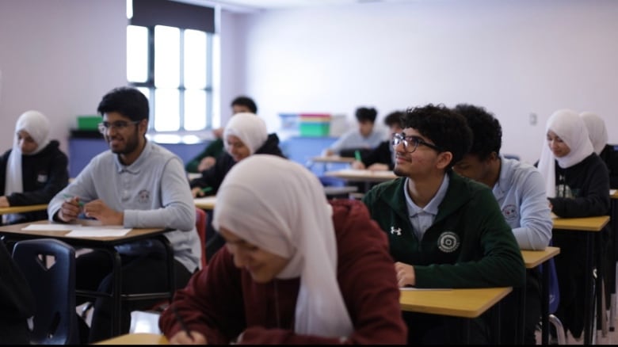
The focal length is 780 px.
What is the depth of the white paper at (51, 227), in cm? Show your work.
Opposite edges: (24, 227), (81, 227)
Physical size ≈ 26.6 cm
Size in pixels = 81 - 24 = 57 px
Distance from the camera = focal length * physical size / size in pixels = 780 * 26.6 / 57 = 364.0 cm
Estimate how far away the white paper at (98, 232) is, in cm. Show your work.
Opposite edges: (68, 232), (129, 232)
Physical size ≈ 26.8 cm
Size in pixels = 129 - 68 = 61 px
Distance from the camera = focal length * physical size / size in pixels = 780 * 26.8 / 61 = 342.7 cm
